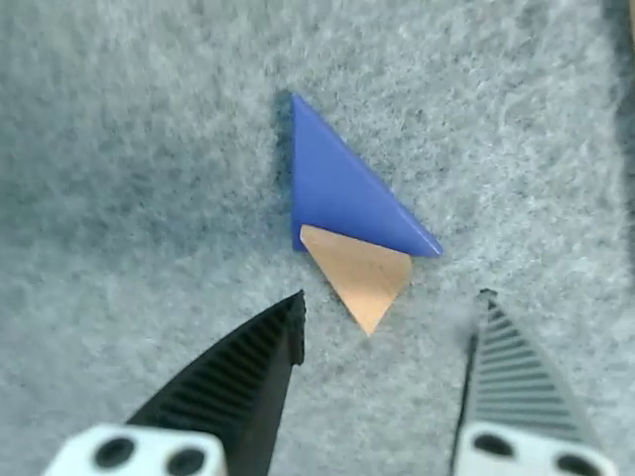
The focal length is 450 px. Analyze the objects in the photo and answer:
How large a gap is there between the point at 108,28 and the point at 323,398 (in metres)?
0.14

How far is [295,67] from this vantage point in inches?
5.13

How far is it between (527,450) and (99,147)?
14.0 cm

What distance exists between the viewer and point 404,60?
128 millimetres

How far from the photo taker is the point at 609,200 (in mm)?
137

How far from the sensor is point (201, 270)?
0.510 feet

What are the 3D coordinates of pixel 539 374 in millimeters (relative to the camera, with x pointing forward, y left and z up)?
(90, -45, -27)

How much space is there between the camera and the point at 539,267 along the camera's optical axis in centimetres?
14.6

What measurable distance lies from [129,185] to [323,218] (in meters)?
0.07

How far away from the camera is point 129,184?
147 mm

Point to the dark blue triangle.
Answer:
[342, 193]

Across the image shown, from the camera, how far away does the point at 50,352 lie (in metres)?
0.17

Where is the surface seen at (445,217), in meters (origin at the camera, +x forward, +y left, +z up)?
(0.143, -0.041, 0.007)

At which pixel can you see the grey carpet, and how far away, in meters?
(120, 149), 0.143 meters

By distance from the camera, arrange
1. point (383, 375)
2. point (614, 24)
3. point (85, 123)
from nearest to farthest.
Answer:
point (614, 24) < point (85, 123) < point (383, 375)

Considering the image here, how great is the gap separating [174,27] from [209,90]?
0.064ft

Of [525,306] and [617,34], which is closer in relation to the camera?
[617,34]

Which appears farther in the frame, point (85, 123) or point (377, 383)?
point (377, 383)

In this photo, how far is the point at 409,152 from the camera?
0.447 ft

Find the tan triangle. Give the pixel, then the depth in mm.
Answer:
[359, 273], 145 mm
